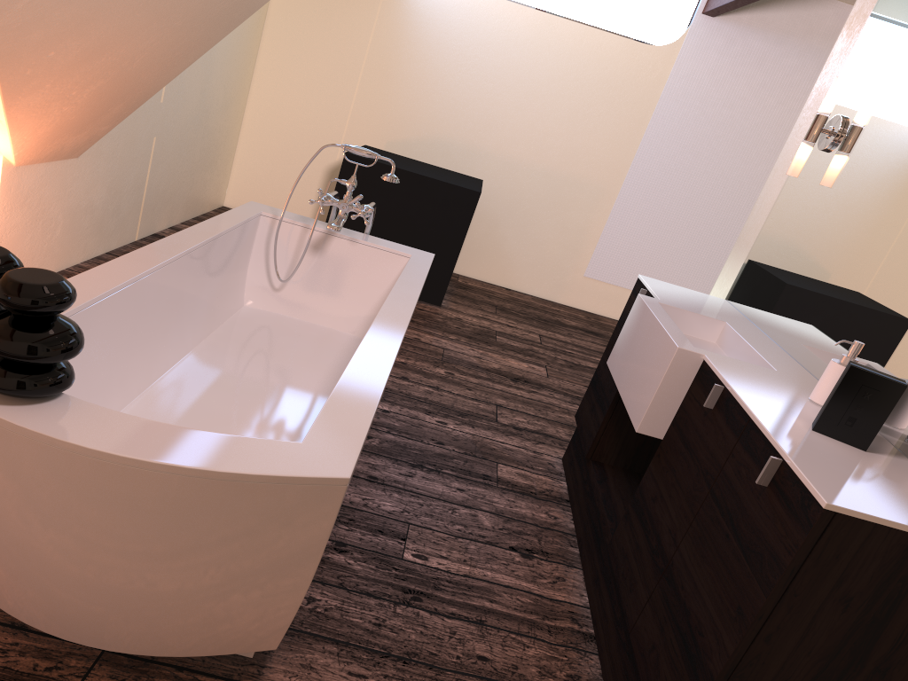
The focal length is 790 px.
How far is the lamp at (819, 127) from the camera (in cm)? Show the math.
Endpoints: (838, 78), (788, 175)
Physical size ≈ 37.0 cm
Size in pixels = √((838 − 788)² + (175 − 78)²) = 109 px
Depth = focal length × physical size / size in pixels = 790 × 37.0 / 109 = 268.2 cm
